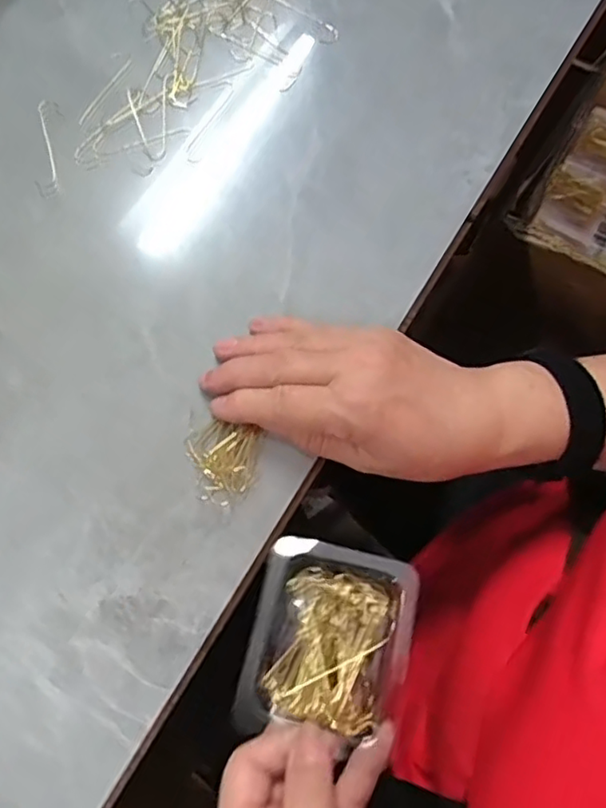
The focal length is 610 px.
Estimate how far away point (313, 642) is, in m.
0.29
